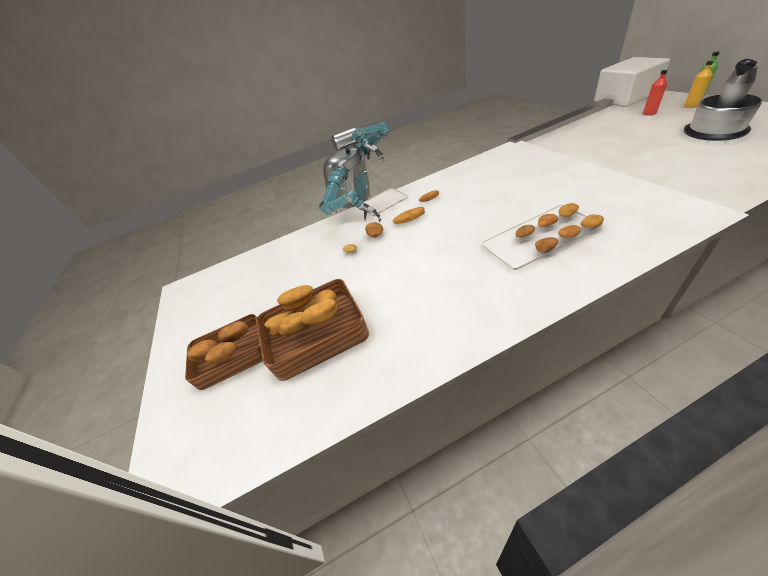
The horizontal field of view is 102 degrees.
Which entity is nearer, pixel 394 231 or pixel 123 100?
pixel 394 231

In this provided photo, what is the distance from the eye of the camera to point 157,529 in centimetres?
19.4

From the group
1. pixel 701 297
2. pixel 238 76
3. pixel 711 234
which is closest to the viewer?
pixel 711 234

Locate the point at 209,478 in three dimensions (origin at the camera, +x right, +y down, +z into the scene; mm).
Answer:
(-690, 753, 1220)

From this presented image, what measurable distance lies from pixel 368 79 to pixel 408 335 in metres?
6.733

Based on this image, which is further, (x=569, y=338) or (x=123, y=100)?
(x=123, y=100)

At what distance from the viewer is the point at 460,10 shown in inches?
251.42

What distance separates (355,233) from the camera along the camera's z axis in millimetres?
2256

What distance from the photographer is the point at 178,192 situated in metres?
6.213

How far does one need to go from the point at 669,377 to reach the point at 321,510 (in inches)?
89.17

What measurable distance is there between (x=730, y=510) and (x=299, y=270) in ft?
6.739

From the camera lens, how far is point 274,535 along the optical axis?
1.002 feet

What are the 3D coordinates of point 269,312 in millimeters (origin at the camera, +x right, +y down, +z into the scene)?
(-614, 131, 1655)

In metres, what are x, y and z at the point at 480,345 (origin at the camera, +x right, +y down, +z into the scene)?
(0.434, 0.259, 1.389)

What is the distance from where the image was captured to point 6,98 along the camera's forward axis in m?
4.616

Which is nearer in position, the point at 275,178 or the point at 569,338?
the point at 569,338

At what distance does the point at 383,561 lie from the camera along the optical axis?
63.39 inches

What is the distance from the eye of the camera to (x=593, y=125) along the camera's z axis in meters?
2.754

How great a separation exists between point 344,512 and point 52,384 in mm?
3350

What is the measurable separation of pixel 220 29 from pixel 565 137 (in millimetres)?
5755

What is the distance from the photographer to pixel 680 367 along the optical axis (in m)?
1.979

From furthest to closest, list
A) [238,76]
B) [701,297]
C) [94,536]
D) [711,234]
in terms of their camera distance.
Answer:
[238,76]
[701,297]
[711,234]
[94,536]

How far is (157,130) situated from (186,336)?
5.619m
